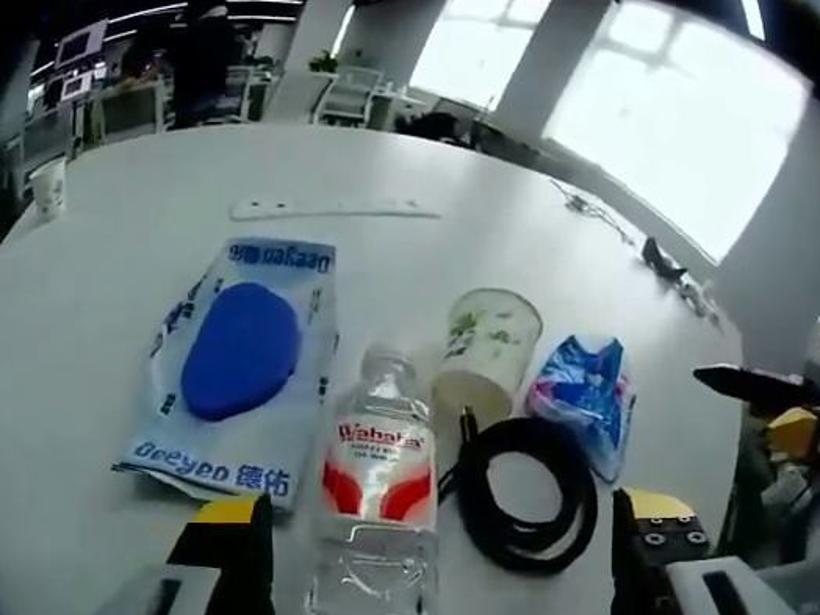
**Want the crinkled blue wrapper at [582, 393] closer to the image centre? Push it from which side, left or right?**
right

**Which side edge of the image is the crinkled blue wrapper not close to, right or left?**
left

